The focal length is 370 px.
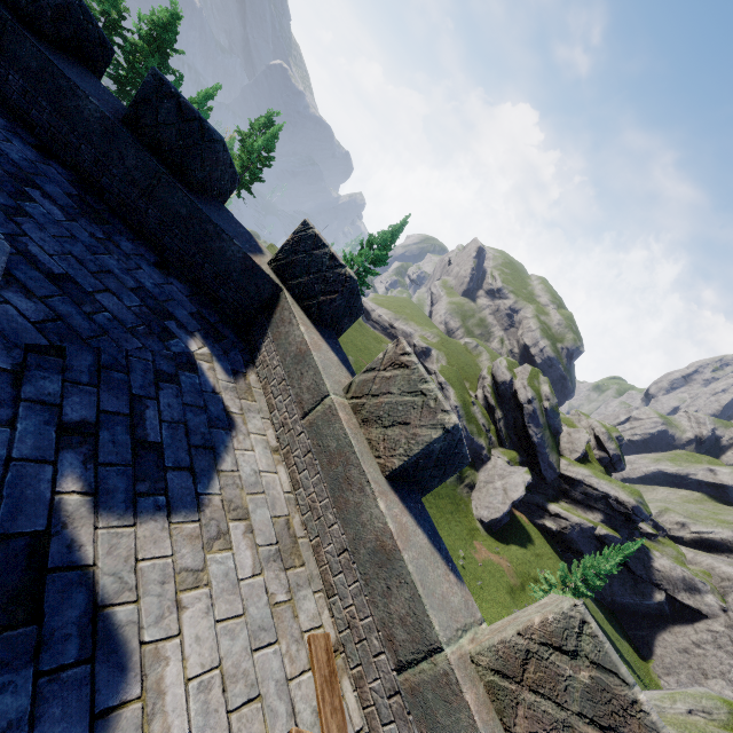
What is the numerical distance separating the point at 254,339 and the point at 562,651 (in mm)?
5141

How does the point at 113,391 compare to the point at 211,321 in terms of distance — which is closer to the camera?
the point at 113,391

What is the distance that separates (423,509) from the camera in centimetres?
425

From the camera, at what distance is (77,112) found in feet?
17.2

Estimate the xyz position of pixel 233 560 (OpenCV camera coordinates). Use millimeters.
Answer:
(-1191, 1733, 3271)

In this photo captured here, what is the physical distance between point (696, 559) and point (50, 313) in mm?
74917

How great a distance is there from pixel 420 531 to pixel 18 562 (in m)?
3.21

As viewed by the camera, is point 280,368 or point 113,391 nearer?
point 113,391

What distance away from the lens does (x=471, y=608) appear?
3.60 m

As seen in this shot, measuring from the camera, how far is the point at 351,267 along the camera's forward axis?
3631 centimetres

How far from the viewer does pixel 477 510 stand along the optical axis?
4819 cm

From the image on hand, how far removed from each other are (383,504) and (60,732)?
2564mm

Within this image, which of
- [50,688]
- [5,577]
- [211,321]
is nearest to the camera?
[50,688]

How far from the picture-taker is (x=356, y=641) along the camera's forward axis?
11.1 feet

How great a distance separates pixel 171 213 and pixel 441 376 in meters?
51.3

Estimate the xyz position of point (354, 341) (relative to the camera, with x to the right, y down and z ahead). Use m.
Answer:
(-1.69, -3.46, 51.56)

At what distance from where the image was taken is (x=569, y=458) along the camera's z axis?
179 ft

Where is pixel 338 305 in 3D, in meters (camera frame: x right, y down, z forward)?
(-0.43, -0.94, 5.62)

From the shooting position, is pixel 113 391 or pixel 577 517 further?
pixel 577 517

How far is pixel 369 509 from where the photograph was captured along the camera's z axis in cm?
371

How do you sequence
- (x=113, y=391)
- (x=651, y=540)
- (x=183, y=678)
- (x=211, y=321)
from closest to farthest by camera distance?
1. (x=183, y=678)
2. (x=113, y=391)
3. (x=211, y=321)
4. (x=651, y=540)

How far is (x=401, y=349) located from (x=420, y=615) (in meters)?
2.66

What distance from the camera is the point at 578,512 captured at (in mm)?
50625
